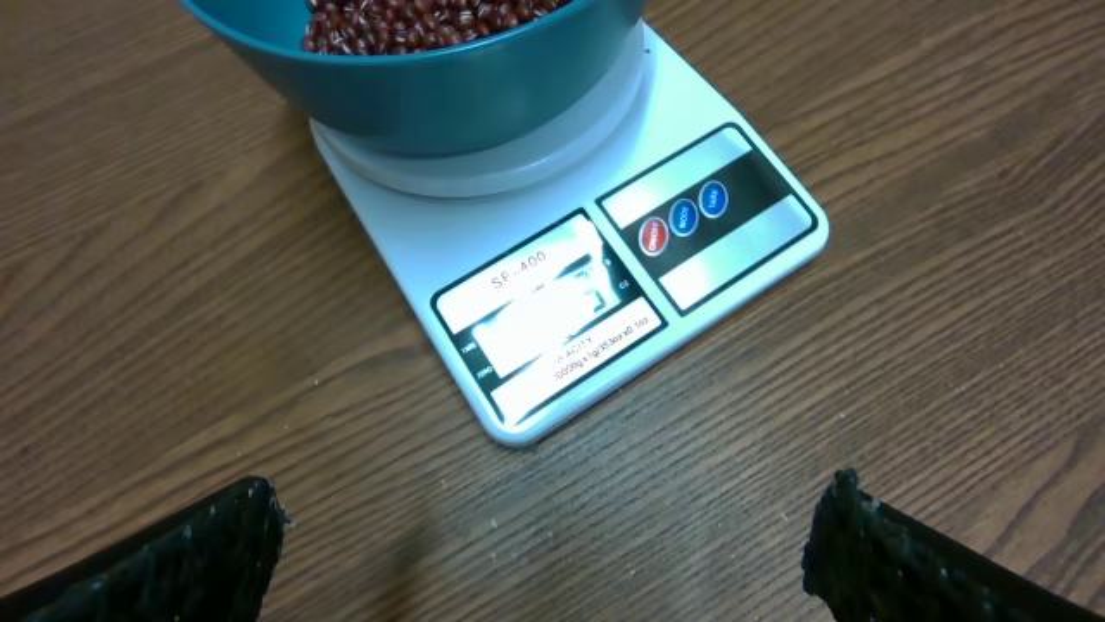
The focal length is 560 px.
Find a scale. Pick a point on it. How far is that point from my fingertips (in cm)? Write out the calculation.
Where the fingertips would meet: at (550, 512), depth ≈ 9.5 cm
Scale: at (580, 241), depth ≈ 21.1 cm
Ahead = object depth - fingertip depth = 21.1 - 9.5 = 11.6 cm
Right of the fingertips ≈ 1.0 cm
Down from the fingertips ≈ -6.1 cm
Straight-line distance = sqrt(ahead^2 + right^2 + down^2) = sqrt(11.6^2 + 1.0^2 + (-6.1)^2) = 13.1 cm
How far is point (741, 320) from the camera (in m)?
0.216
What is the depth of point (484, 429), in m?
0.206
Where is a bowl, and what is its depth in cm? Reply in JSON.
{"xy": [451, 101], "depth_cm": 15.9}
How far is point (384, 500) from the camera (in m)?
0.198
